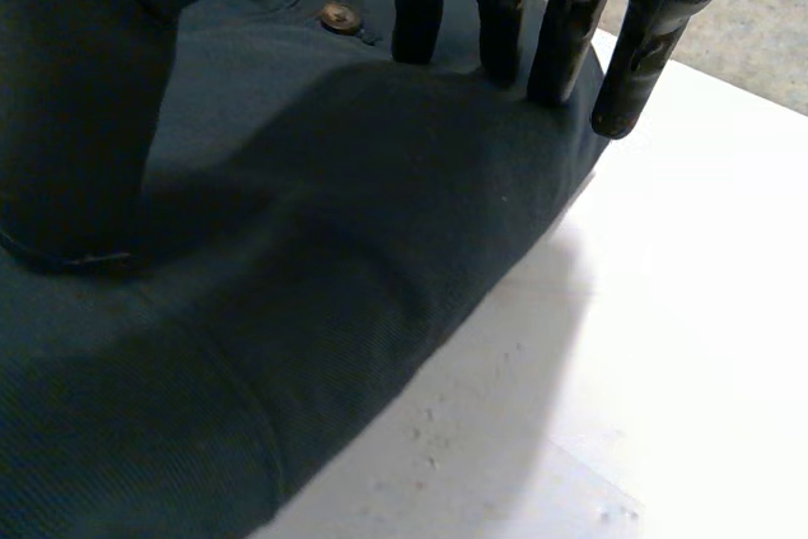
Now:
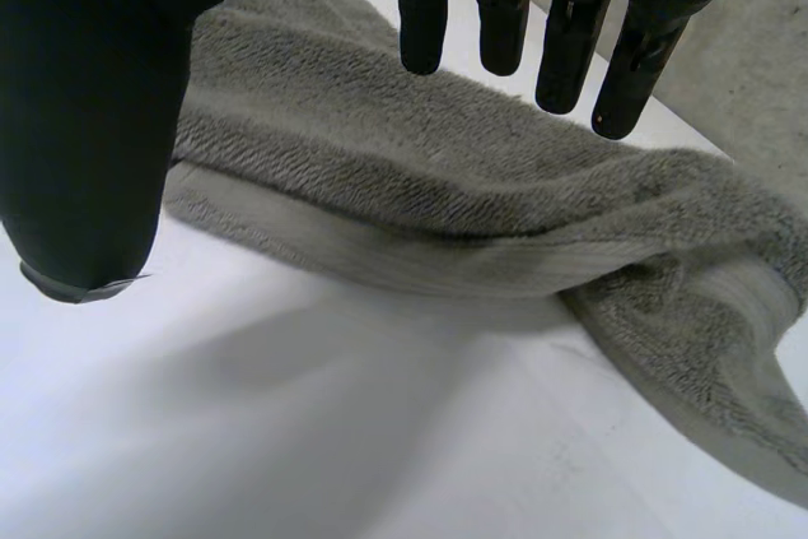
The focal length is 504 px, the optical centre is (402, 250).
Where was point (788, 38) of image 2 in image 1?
out of view
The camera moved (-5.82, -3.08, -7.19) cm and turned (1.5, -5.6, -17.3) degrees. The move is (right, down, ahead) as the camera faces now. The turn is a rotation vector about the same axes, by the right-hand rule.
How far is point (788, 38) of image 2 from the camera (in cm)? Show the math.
In image 1: out of view, so can't triangulate
Depth ≈ 54.7 cm
